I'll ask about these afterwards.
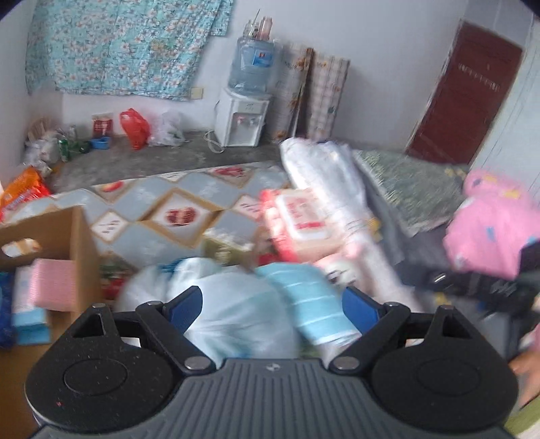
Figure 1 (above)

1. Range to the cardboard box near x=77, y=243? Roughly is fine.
That's 235 millimeters.
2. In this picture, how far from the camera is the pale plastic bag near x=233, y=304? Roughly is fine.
It's roughly 249 millimeters from the lens.
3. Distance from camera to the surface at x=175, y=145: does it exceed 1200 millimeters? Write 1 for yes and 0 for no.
1
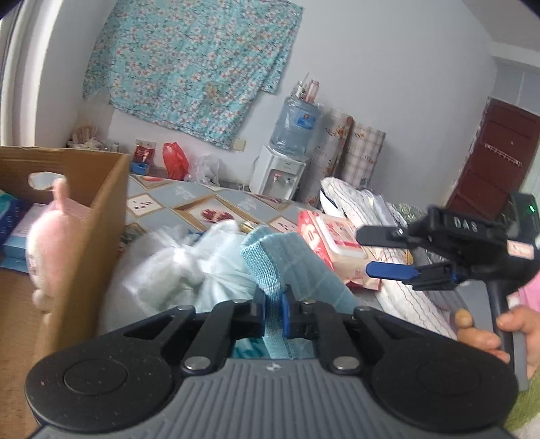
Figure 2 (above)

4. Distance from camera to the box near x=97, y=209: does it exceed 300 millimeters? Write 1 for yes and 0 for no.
0
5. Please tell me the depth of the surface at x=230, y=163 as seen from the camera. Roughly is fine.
It's about 1853 millimeters away.
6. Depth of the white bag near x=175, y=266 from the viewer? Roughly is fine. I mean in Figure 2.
About 180 millimeters from the camera.
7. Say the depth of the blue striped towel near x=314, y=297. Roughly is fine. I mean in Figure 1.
The camera is 303 millimeters from the blue striped towel near x=314, y=297.
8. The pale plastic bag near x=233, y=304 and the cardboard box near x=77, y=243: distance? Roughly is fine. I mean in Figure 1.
Somewhere around 202 millimeters.
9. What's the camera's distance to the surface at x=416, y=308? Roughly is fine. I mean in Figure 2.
The camera is 329 millimeters from the surface at x=416, y=308.
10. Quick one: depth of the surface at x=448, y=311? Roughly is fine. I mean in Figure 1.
Estimated at 77 millimeters.
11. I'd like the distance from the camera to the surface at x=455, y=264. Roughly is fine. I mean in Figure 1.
I'd estimate 532 millimeters.
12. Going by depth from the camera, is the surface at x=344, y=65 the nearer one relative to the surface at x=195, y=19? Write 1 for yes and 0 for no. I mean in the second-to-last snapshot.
0
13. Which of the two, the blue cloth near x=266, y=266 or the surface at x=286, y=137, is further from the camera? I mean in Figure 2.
The farther one is the surface at x=286, y=137.
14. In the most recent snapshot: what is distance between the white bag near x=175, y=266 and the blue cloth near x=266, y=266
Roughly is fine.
Roughly 82 millimeters in a straight line.
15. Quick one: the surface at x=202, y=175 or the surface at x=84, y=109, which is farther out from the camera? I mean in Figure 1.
The surface at x=84, y=109, I'd say.
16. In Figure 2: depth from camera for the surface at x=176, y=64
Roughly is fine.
That's 1365 millimeters.
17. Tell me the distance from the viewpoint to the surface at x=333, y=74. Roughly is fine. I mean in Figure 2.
1605 millimeters from the camera.
